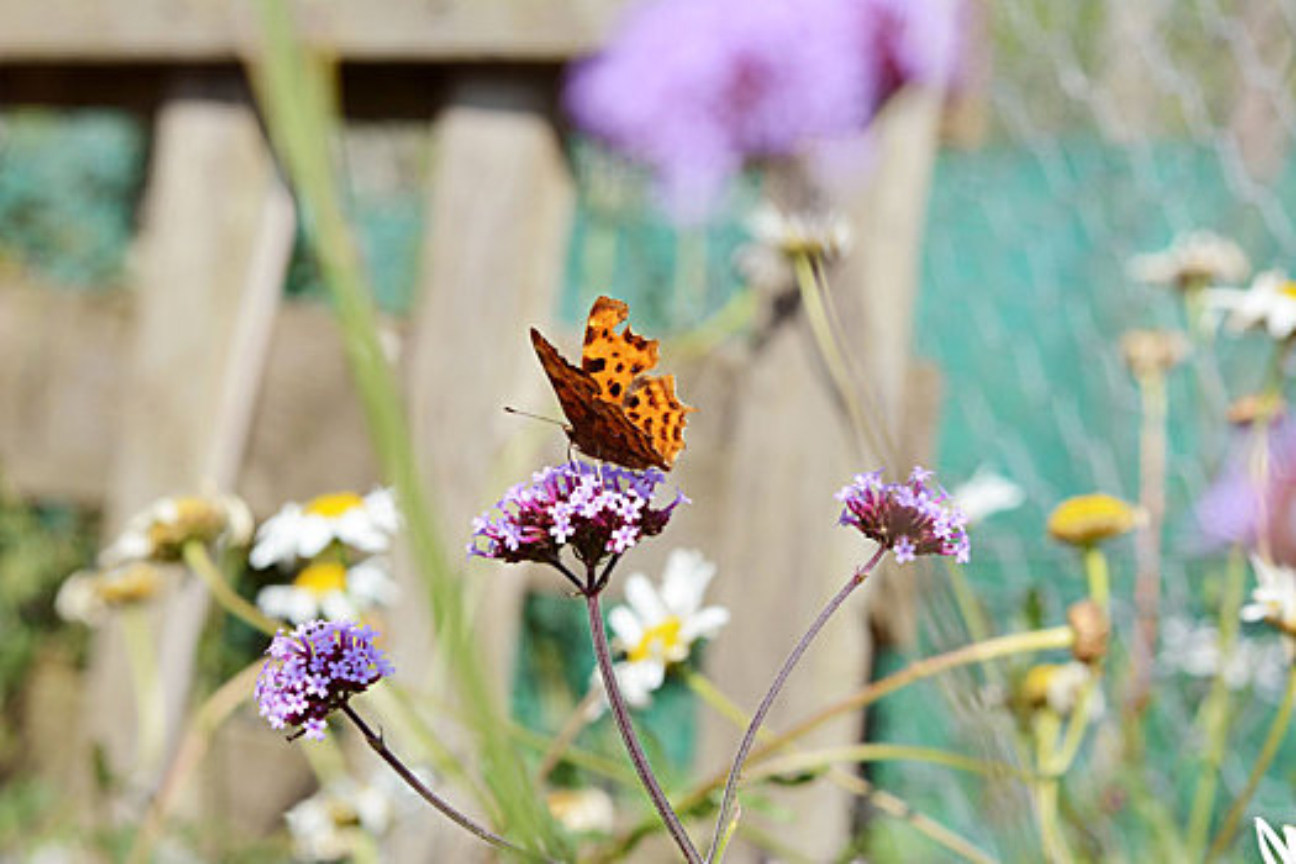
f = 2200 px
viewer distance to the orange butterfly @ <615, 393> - 0.41m
